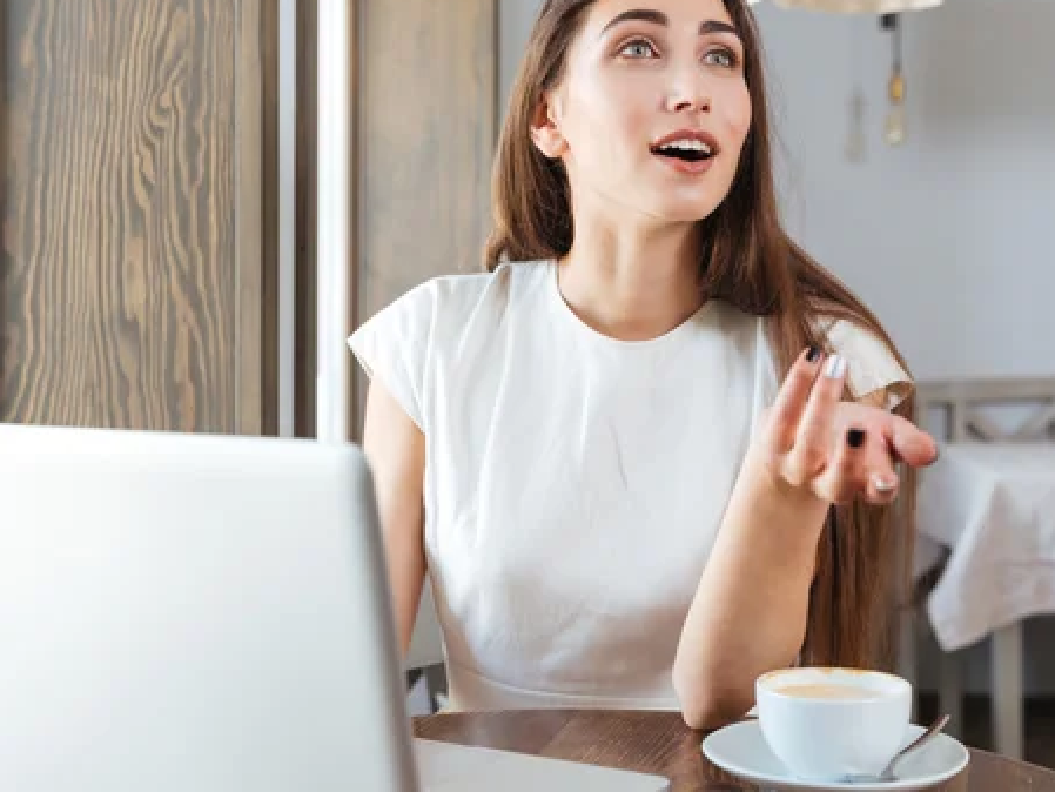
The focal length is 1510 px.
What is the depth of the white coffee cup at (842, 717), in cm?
75.8
